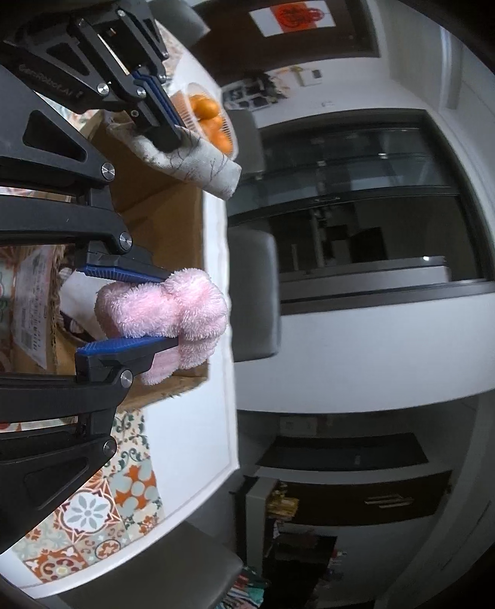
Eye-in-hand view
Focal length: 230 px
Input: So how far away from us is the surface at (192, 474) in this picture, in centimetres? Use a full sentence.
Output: The depth at the surface at (192, 474) is 38.1 centimeters.
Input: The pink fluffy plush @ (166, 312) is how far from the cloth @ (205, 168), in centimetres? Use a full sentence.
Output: A string stretched from the cloth @ (205, 168) to the pink fluffy plush @ (166, 312) would measure 11.4 centimeters.
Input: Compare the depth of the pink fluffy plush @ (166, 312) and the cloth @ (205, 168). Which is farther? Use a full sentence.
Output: Between the pink fluffy plush @ (166, 312) and the cloth @ (205, 168), the more distant from the lens is the cloth.
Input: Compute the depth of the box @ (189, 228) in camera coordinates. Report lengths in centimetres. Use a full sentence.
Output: The box @ (189, 228) lies at roughly 23.5 centimeters from the camera.
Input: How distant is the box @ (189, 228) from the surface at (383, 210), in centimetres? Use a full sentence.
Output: Measured in 3D, the distance from the surface at (383, 210) to the box @ (189, 228) is 378.6 centimeters.
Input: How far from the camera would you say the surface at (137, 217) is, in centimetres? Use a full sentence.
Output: By my estimate, the surface at (137, 217) is 27.8 centimeters from the camera.
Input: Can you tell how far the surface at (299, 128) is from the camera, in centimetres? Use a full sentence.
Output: The surface at (299, 128) has a depth from the camera of 147.1 centimeters.
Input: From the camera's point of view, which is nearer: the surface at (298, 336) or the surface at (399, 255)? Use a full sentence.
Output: Of the two, the surface at (298, 336) and the surface at (399, 255), the one nearest the camera is the surface at (298, 336).
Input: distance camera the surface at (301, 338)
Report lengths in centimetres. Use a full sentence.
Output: The distance from the camera to the surface at (301, 338) is 129.4 centimeters.
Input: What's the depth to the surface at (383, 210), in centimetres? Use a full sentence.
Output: The camera is separated from the surface at (383, 210) by 283.7 centimeters.
